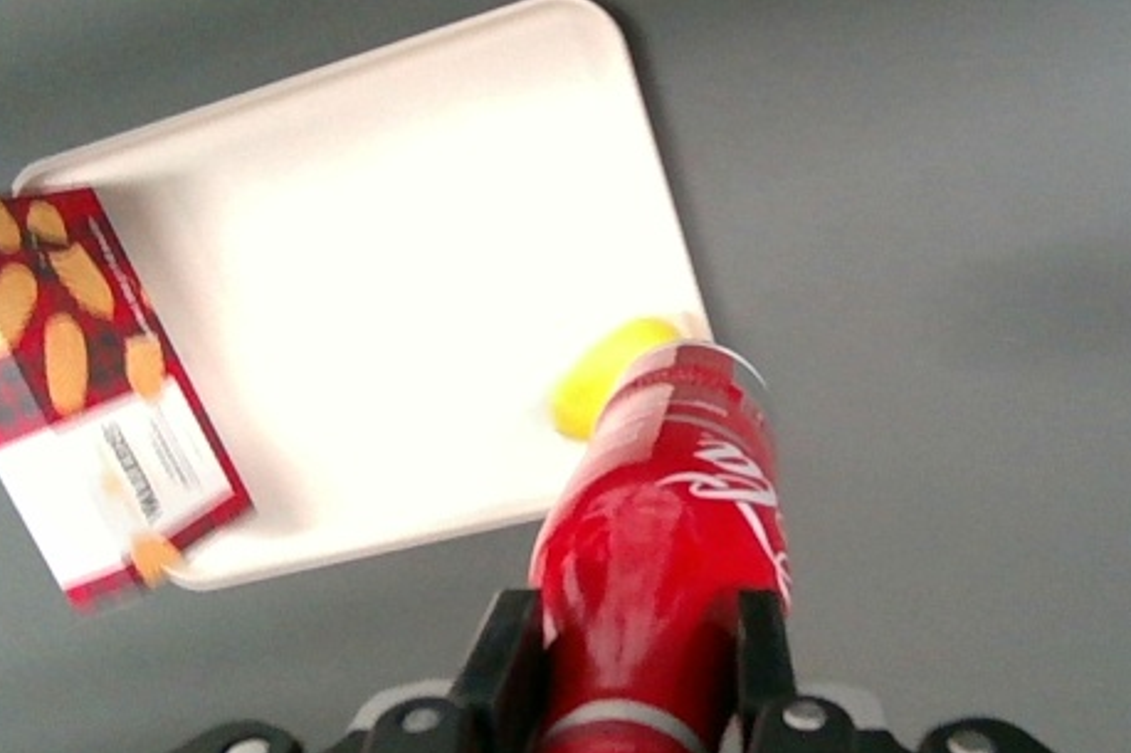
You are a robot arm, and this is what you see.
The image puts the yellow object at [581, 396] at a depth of 47.8 centimetres.
